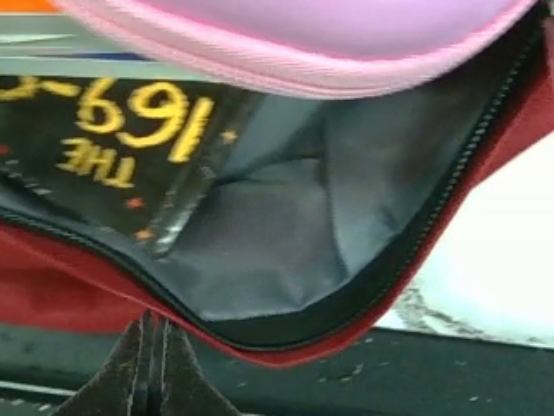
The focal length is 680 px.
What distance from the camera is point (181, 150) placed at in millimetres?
175

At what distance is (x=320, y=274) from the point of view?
0.537 ft

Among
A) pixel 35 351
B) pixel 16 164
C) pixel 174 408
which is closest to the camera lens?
pixel 174 408

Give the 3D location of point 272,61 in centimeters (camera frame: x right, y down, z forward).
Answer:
(-0.1, -2.0, 9.6)

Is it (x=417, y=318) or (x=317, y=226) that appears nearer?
(x=317, y=226)

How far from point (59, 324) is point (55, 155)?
2.01 inches

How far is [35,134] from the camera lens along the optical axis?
0.556 feet

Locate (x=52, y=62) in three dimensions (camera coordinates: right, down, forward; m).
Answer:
(-0.052, -0.034, 0.155)

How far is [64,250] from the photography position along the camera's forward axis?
14.3 centimetres

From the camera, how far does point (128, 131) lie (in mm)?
172

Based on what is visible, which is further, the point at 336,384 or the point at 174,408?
the point at 336,384

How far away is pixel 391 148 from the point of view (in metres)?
0.172

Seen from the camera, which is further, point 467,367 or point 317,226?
point 467,367

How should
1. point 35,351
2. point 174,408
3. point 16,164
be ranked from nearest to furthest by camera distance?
point 174,408 → point 16,164 → point 35,351

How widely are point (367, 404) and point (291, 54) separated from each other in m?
0.146

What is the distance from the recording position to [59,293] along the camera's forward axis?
18.6 centimetres

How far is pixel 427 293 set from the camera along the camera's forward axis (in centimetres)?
21.2

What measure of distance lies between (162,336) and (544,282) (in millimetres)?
134

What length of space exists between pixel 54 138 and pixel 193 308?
58 mm

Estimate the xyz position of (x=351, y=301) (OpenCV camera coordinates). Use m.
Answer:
(0.017, 0.021, 0.156)

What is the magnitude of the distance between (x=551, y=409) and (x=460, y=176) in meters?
0.100

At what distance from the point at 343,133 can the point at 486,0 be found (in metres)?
0.082

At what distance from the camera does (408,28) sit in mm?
96
